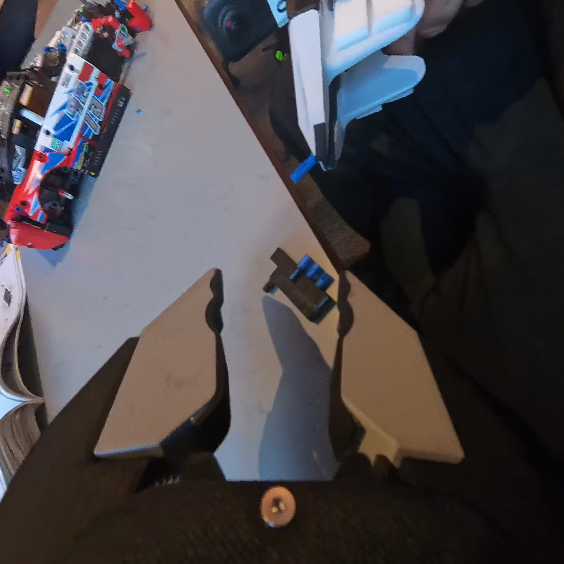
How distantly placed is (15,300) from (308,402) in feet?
1.362

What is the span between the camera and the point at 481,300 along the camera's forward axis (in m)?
0.221

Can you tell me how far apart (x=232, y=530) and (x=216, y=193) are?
20.7 centimetres

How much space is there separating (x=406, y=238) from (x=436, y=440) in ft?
1.166

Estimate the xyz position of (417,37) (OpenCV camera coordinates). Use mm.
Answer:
(84, -150, 194)

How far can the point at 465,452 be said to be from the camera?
0.195ft

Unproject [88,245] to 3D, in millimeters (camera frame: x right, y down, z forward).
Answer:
(-197, -36, 305)

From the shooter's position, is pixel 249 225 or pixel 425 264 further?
pixel 425 264

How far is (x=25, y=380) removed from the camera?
0.317 m

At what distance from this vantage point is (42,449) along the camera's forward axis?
6.0 centimetres

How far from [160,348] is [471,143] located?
10.34 inches

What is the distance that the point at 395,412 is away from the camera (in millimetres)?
68

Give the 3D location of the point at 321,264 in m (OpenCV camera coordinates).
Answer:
(0.022, -0.009, 0.163)

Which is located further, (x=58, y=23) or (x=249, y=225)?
(x=58, y=23)

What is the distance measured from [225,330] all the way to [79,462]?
131mm

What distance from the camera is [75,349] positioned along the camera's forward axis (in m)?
0.277

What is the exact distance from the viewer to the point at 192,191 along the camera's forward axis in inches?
9.23

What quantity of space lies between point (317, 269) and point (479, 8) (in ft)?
0.715

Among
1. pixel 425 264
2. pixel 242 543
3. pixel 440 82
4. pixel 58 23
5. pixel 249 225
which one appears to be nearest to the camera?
pixel 242 543

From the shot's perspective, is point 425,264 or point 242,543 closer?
point 242,543

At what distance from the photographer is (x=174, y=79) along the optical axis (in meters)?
0.281

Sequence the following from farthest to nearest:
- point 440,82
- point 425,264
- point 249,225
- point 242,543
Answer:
point 425,264 → point 440,82 → point 249,225 → point 242,543

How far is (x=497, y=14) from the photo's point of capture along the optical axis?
0.684 ft
